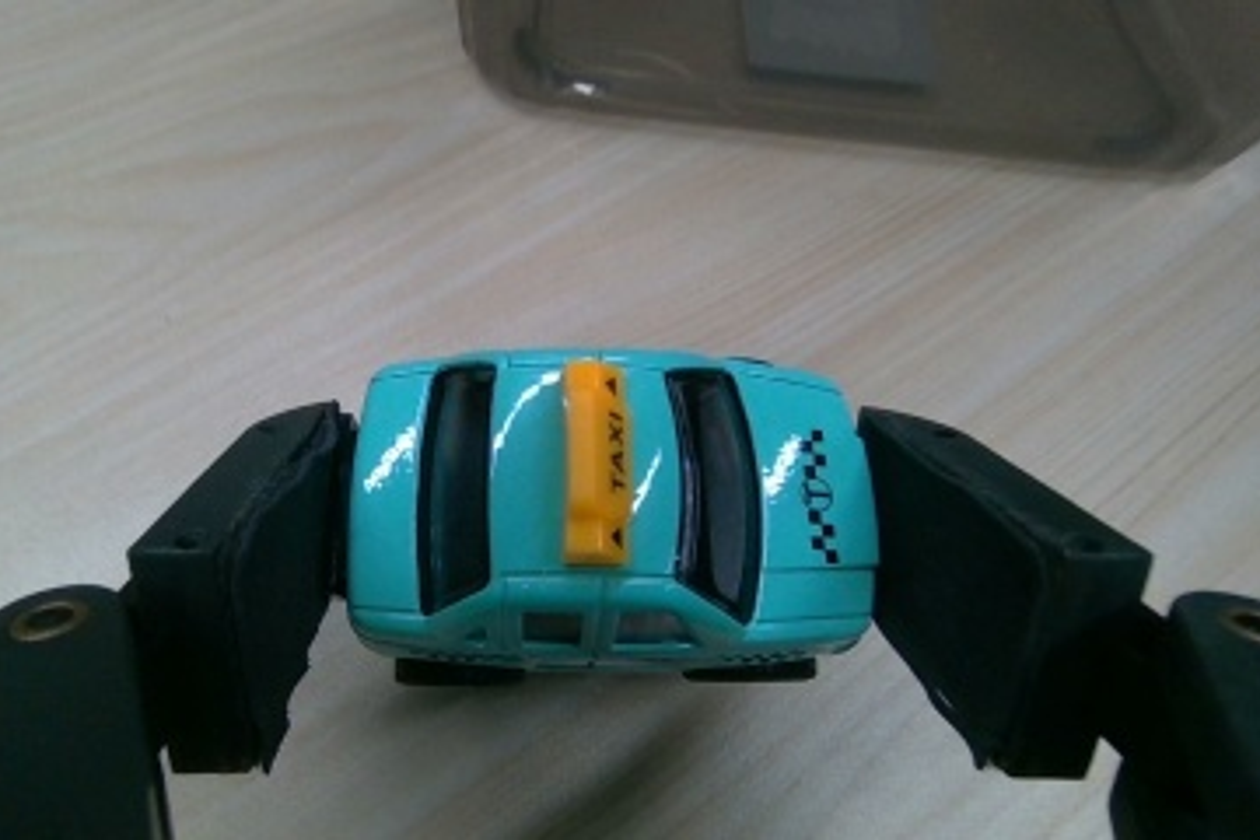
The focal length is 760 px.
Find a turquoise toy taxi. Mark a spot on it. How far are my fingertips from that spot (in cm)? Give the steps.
Where the fingertips would meet: at (604, 463), depth ≈ 11.2 cm
Turquoise toy taxi: at (607, 509), depth ≈ 7.7 cm
Forward = object depth - fingertip depth = 7.7 - 11.2 = -3.5 cm
Right of the fingertips ≈ -0.3 cm
Down from the fingertips ≈ 0.3 cm
Distance = √(forward² + right² + down²) = √((-3.5)² + (-0.3)² + 0.3²) = 3.5 cm
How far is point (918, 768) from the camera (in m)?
0.12
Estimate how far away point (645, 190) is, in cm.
17.9
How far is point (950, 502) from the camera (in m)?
0.08
